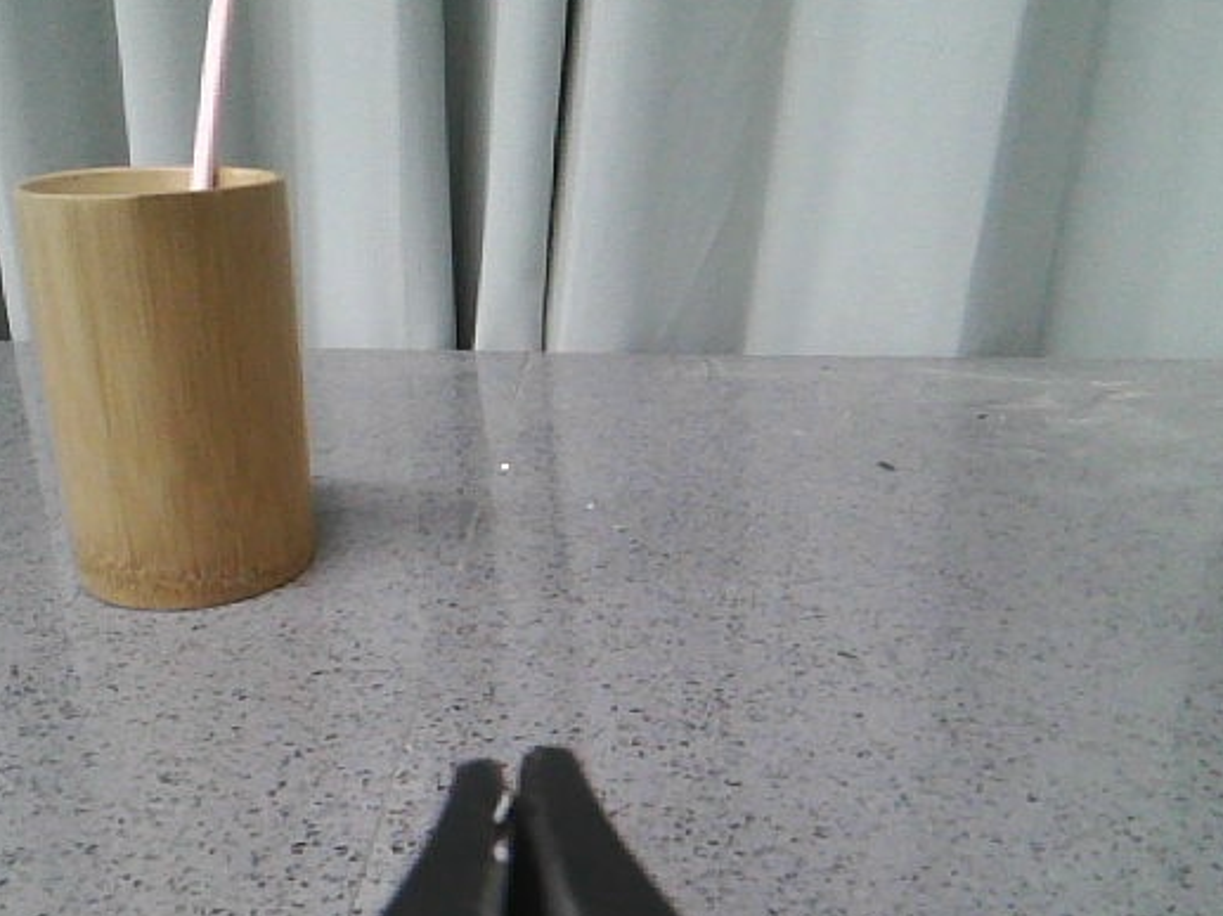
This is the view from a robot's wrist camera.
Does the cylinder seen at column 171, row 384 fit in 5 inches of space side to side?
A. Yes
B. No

A

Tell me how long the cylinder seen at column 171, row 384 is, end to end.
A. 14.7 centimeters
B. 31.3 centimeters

A

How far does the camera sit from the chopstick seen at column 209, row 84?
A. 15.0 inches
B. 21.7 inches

A

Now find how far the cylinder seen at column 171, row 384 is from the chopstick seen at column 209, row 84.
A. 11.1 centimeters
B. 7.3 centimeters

A

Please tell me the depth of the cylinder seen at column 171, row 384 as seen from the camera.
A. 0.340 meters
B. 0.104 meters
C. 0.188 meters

A

